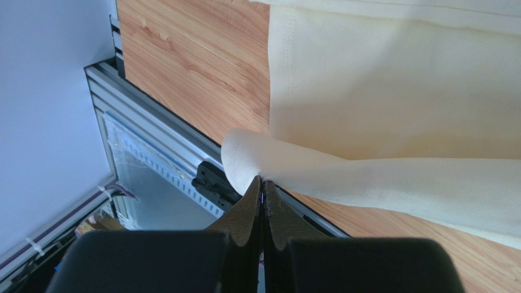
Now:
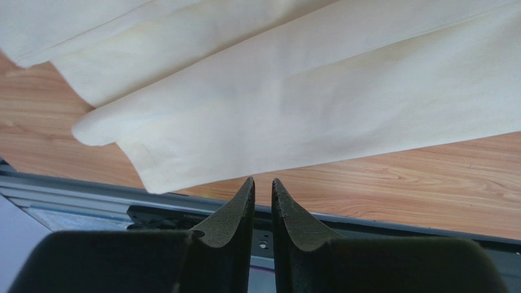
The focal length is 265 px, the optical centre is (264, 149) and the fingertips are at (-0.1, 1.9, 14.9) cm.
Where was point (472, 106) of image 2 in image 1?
out of view
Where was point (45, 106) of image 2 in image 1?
[216, 39]
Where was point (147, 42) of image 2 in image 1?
[392, 39]
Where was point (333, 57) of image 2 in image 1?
out of view
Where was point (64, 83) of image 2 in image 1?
[259, 30]
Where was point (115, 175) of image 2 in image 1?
[217, 129]
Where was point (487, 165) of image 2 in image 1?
out of view
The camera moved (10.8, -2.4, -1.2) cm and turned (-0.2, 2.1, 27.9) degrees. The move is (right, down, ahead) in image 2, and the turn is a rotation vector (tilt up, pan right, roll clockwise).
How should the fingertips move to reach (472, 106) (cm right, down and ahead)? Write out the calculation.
In image 1: out of view, so can't triangulate
Depth by eye ~ 16.9 cm
Right of the camera ~ 13.5 cm
Down from the camera ~ -2.7 cm
From the fingertips = (right, down, depth) - fingertips = (13.5, -2.7, 16.9) - (-0.1, 1.9, 14.9) = (13.6, -4.6, 2.0) cm
If I closed now, would that point be between the fingertips? no
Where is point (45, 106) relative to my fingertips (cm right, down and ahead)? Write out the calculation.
In image 1: (216, 39)
Lens distortion: small
Without the rotation = (216, 39) rotated by (0.2, -2.1, -27.9) degrees = (159, 75)
Parallax in x = 159 - 45 = 114 px
Pixels from centre = 159 - 264 = -105 px
Depth = (focal length * move right - pixels from centre * move ahead) / parallax = (265 * 10.8 - (-105) * (-1.2)) / 114 = (2862 - 126) / 114 = 2736 / 114 = 24.0 cm
Right of the camera ~ -20.1 cm
Down from the camera ~ -3.9 cm
From the fingertips = (right, down, depth) - fingertips = (-20.1, -3.9, 24.0) - (-0.1, 1.9, 14.9) = (-20.0, -5.8, 9.1) cm
If I closed now, would that point be between the fingertips? no
